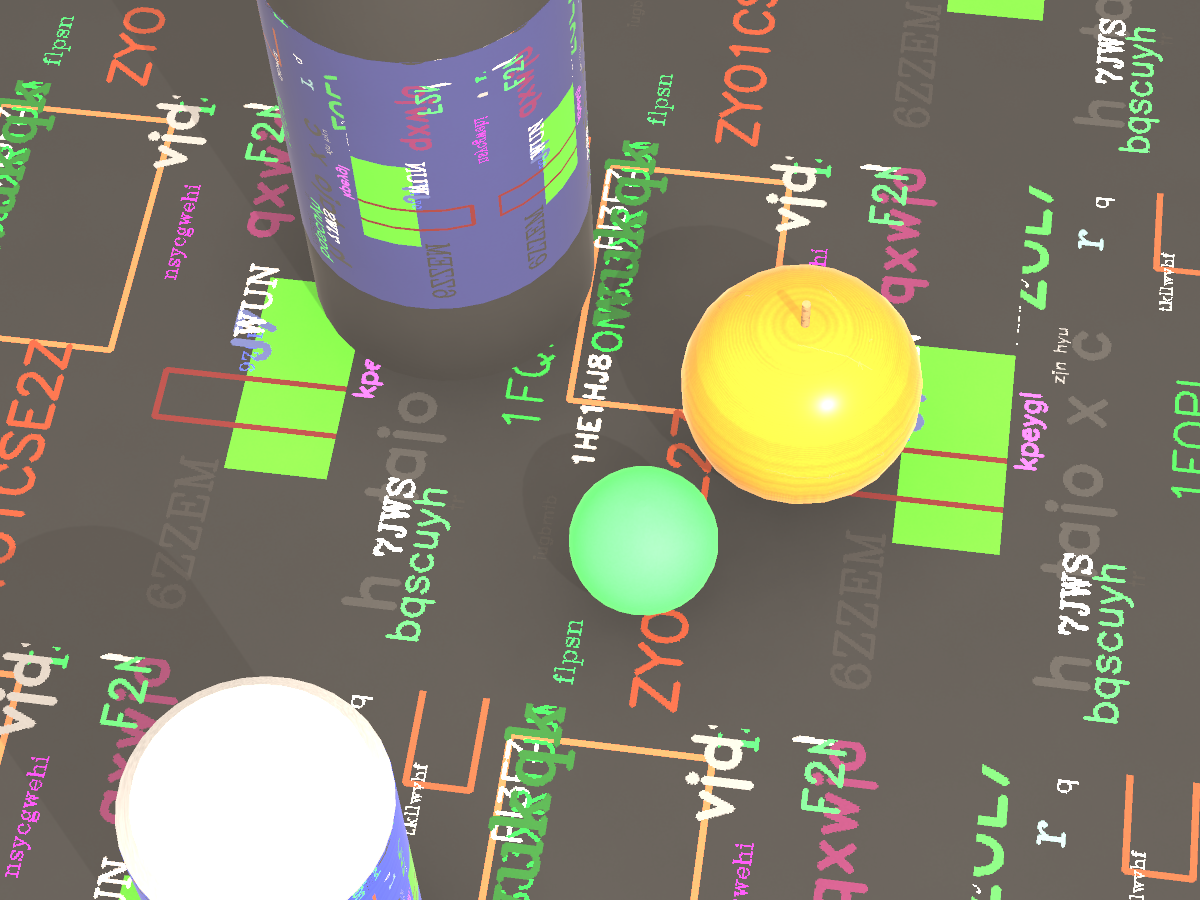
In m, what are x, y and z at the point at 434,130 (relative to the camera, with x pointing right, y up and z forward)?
(-0.044, 0.085, 0.742)

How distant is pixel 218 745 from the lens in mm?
657

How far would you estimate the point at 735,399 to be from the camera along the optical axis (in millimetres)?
781

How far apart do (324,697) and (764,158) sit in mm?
297

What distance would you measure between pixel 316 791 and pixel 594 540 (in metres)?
0.155

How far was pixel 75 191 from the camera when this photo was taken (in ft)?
2.921

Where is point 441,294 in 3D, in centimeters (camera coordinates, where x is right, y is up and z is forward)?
(-4.6, 4.5, 80.9)

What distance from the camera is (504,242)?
31.30 inches

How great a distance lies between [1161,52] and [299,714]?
0.403 meters

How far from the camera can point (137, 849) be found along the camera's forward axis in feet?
2.113

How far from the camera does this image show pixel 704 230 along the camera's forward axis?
2.874 ft

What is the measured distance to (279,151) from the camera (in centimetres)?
89.6

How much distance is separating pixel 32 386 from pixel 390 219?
14.5 cm

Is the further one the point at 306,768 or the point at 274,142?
the point at 274,142

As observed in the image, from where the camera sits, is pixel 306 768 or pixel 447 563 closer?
pixel 306 768

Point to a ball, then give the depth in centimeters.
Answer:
(643,540), 77.4 centimeters

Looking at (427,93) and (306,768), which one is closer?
(306,768)

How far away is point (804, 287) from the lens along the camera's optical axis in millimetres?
789
